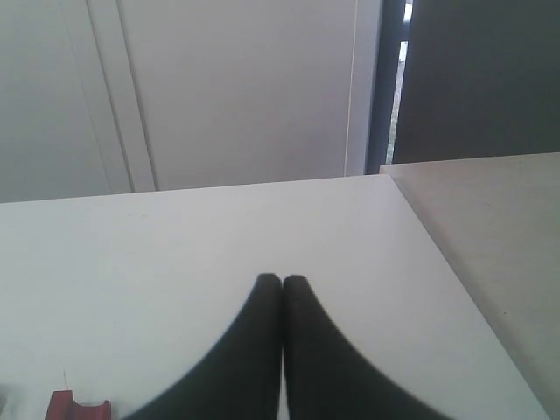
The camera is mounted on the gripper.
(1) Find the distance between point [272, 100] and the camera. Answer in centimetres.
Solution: Along the camera's viewing axis, point [272, 100] is 92.7 centimetres out.
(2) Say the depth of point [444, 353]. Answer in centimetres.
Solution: Point [444, 353] is at a depth of 44.9 centimetres.
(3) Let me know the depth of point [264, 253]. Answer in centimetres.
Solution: The camera sees point [264, 253] at a depth of 59.7 centimetres.
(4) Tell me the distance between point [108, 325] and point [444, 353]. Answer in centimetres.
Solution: The actual distance between point [108, 325] and point [444, 353] is close to 37.1 centimetres.
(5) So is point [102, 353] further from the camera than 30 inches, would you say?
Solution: no
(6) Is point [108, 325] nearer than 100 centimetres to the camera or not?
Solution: yes
